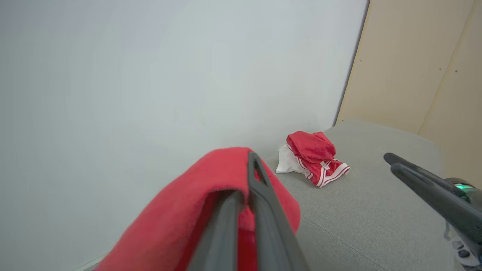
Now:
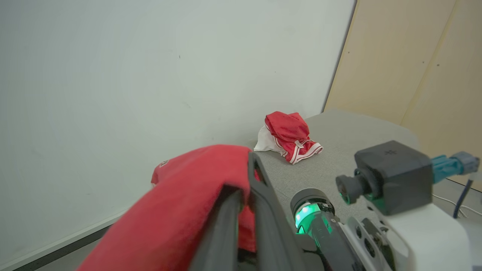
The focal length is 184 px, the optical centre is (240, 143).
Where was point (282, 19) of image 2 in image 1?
[296, 32]
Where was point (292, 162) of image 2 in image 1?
[319, 185]
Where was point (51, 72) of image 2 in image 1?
[69, 100]
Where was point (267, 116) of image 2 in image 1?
[289, 136]
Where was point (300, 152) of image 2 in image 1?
[327, 173]
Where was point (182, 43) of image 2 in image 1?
[199, 63]
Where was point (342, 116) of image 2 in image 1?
[360, 129]
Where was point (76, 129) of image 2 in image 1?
[94, 157]
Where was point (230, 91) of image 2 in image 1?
[245, 107]
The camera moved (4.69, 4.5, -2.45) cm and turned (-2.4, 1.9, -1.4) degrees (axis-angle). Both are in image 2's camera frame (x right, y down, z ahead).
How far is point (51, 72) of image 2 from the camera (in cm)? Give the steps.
Match in image 1: (69, 100)
Lens distortion: too large to triangulate
Depth by eye ~ 40.8 cm
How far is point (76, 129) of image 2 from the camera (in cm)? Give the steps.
Match in image 1: (94, 157)
Lens distortion: too large to triangulate
Depth by eye ~ 48.7 cm
